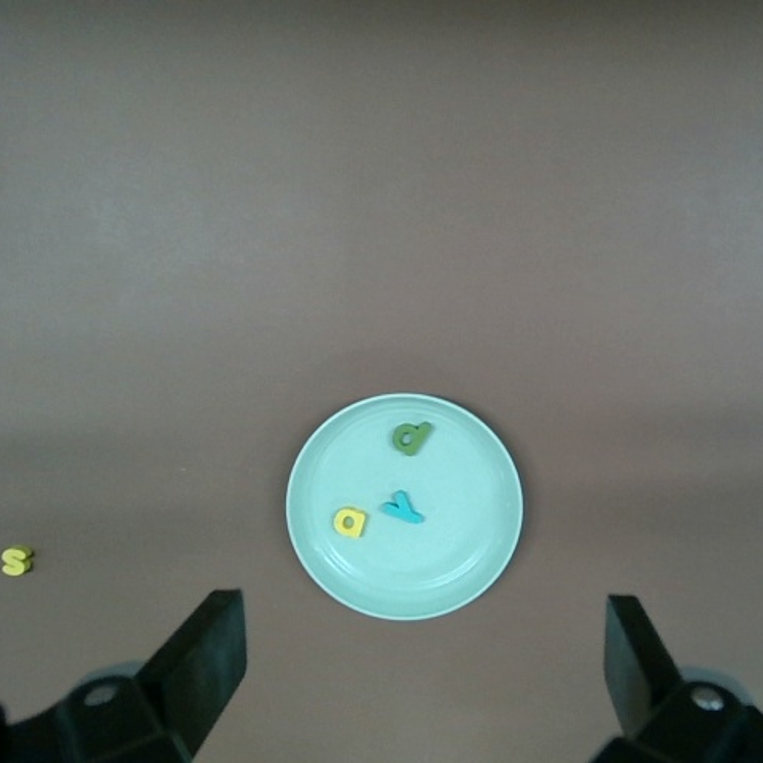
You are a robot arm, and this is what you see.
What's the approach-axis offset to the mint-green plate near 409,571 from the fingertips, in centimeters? About 36.7cm
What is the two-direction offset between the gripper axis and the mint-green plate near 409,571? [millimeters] Left by 41mm; down by 150mm
